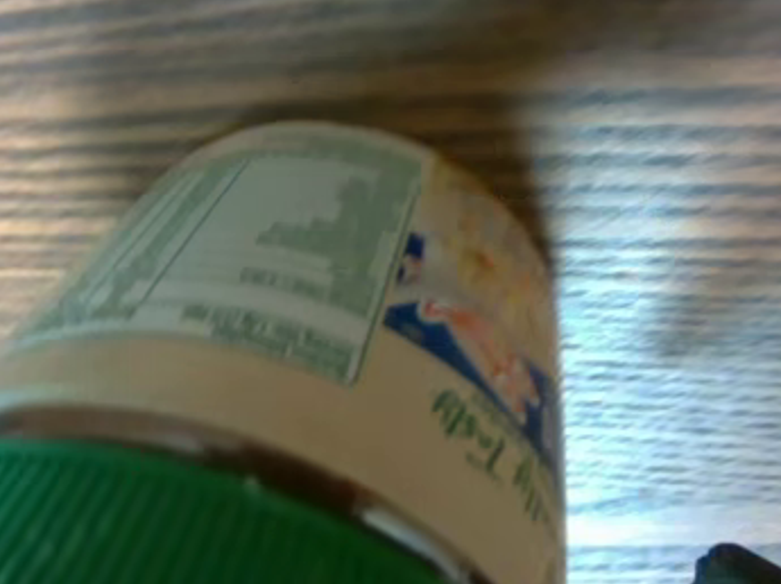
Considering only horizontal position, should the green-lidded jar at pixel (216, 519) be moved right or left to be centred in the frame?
right
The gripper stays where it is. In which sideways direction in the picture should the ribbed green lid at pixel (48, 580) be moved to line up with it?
right
